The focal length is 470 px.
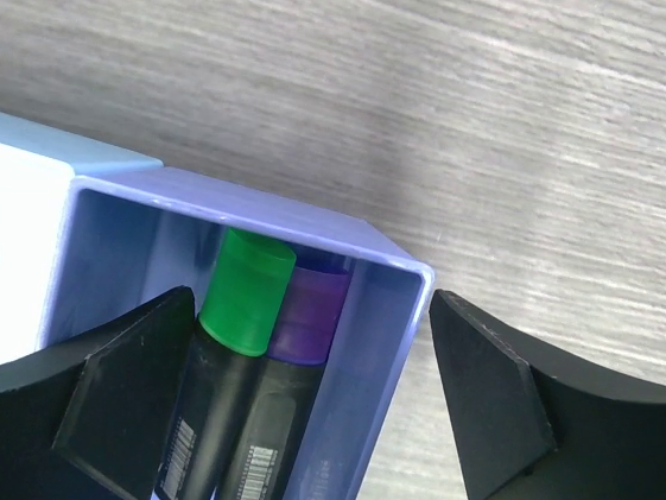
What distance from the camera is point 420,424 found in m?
0.18

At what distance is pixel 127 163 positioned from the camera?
0.13 m

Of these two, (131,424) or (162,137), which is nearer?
(131,424)

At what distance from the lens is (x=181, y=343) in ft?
0.46

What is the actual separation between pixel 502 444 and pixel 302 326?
58mm

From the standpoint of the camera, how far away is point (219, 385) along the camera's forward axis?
126mm

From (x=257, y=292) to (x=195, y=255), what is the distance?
0.172 ft

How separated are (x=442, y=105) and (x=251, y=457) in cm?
12.7

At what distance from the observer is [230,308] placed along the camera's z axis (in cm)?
12.3

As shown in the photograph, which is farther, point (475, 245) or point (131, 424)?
point (475, 245)

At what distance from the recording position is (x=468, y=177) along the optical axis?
16.4cm

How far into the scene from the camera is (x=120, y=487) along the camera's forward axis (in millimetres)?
98

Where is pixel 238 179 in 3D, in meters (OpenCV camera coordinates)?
(-0.033, -0.024, 0.159)

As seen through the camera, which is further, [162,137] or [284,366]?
[162,137]

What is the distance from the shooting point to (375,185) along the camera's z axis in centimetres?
16.3

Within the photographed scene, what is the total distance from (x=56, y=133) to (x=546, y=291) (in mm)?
178

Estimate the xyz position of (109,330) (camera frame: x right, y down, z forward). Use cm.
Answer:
(-5.0, 1.8, 10.3)

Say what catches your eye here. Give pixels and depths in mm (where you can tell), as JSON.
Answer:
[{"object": "green-black highlighter", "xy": [226, 365], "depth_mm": 126}, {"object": "purple-black highlighter", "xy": [285, 400], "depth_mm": 132}, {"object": "purple bin", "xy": [391, 317]}]
